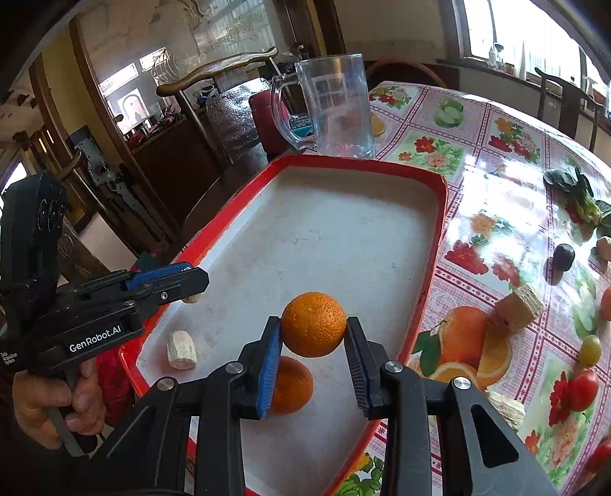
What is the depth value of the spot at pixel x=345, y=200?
roughly 24.2 cm
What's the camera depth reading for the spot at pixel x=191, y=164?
roughly 96.5 cm
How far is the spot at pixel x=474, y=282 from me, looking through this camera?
roughly 15.5 cm
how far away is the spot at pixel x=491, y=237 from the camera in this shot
roughly 17.5 cm
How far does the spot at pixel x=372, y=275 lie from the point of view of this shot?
roughly 18.1 cm
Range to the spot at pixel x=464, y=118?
roughly 27.2 cm
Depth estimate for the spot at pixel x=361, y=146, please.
roughly 26.8 cm
